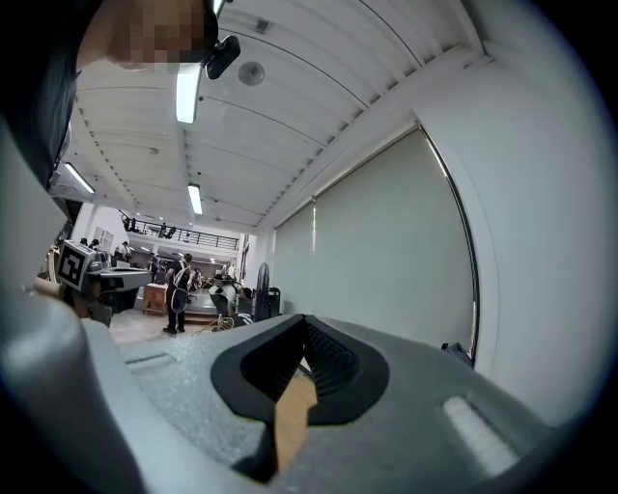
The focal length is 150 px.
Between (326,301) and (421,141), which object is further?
(326,301)

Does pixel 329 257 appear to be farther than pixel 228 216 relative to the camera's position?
No

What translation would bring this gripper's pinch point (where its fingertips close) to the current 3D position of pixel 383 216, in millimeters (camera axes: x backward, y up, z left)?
(-1169, 310, -720)

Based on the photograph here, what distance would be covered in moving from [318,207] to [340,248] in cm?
82.4

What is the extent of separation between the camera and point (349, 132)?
1408 mm

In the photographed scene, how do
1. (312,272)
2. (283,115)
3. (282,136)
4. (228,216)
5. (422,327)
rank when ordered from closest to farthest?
(422,327)
(283,115)
(282,136)
(312,272)
(228,216)

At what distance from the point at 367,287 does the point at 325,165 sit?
1.54 metres

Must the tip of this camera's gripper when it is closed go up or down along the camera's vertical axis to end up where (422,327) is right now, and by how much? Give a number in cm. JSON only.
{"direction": "down", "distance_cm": 57.1}

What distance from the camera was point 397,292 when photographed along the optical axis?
3.490 ft

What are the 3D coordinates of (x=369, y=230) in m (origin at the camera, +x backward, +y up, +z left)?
(-1.394, 0.138, -0.613)

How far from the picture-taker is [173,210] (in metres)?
3.12

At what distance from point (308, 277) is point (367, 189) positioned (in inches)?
56.31

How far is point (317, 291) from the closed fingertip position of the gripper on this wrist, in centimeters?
191.4

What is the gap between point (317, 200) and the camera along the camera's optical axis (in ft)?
7.39

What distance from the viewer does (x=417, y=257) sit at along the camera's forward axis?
0.97 metres

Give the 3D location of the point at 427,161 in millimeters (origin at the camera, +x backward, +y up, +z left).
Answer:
(-939, 700, -1012)

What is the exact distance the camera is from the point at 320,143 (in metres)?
1.67

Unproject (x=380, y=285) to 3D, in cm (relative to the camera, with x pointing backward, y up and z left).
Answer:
(-120.0, -36.9, -65.0)

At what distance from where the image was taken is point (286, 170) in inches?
85.54

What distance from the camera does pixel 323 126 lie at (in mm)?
1441

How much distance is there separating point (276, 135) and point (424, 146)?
162.0 centimetres

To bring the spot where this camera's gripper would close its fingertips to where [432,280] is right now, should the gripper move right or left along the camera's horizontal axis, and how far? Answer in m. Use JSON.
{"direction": "right", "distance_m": 0.906}

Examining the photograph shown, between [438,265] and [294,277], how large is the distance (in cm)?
207.3

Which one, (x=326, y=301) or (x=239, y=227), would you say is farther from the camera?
(x=239, y=227)

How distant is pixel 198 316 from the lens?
292.2 centimetres

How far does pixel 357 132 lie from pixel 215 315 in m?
4.55

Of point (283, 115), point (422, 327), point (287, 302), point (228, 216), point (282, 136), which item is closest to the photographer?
point (422, 327)
